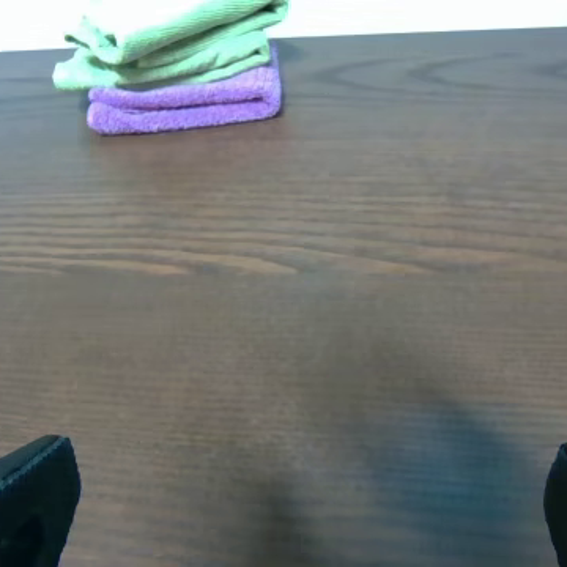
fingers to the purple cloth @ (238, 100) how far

36.2 centimeters.

